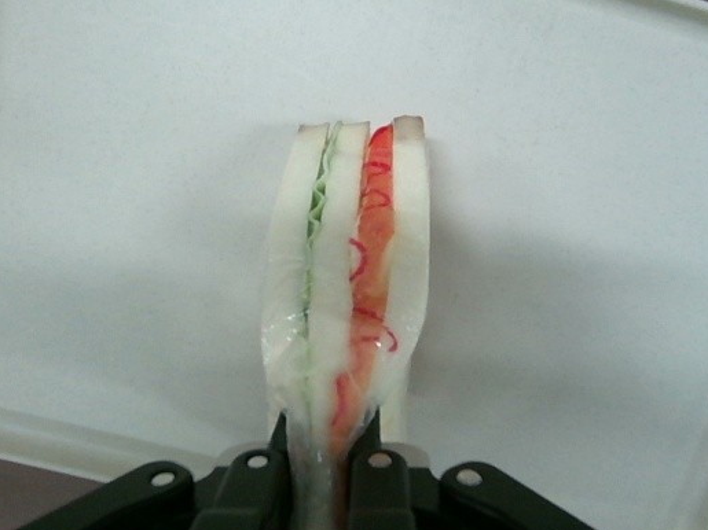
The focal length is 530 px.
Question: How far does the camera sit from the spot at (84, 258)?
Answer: It's roughly 24.2 cm from the lens.

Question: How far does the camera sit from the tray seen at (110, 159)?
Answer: It's roughly 23.0 cm from the lens.

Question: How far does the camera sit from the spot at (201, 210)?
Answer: It's roughly 23.3 cm from the lens.

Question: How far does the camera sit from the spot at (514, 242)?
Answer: It's roughly 23.0 cm from the lens.

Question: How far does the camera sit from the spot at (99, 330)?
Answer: It's roughly 25.0 cm from the lens.

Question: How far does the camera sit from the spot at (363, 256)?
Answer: It's roughly 16.2 cm from the lens.

